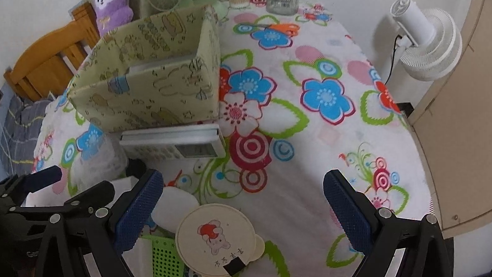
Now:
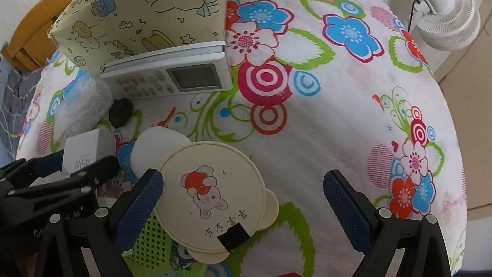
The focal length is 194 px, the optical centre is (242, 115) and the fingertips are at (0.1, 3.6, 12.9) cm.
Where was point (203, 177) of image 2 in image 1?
[213, 228]
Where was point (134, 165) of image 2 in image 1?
[156, 219]
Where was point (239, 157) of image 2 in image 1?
[237, 214]
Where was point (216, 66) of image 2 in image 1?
[213, 144]
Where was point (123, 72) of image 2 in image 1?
[140, 143]
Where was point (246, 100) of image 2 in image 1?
[236, 166]
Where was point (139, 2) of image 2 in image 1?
[148, 88]
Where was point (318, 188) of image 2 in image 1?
[290, 229]
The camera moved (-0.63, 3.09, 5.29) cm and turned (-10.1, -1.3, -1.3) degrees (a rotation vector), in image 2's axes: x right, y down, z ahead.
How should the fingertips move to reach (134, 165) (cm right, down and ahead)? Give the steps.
Same point in image 1: (156, 219)
Lens distortion: too large to triangulate
Depth by eye ~ 13.0 cm
Right of the camera ~ -8.4 cm
Down from the camera ~ 3.8 cm
Offset = (right, down, depth) - fingertips = (-8.4, 3.8, 13.0) - (0.1, 3.6, 12.9) = (-8.5, 0.2, 0.1) cm
If I closed now, would that point be between the fingertips? no
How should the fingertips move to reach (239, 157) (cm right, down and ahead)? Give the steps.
Same point in image 1: (237, 214)
Lens distortion: too large to triangulate
Depth by eye ~ 11.9 cm
Right of the camera = (x - centre x) * depth / focal length = (239 - 242) * 11.9 / 194 = -0.2 cm
Down from the camera = (y - centre y) * depth / focal length = (157 - 115) * 11.9 / 194 = 2.6 cm
Offset = (right, down, depth) - fingertips = (-0.2, 2.6, 11.9) - (0.1, 3.6, 12.9) = (-0.3, -1.0, -1.0) cm
If I closed now, would that point be between the fingertips? maybe
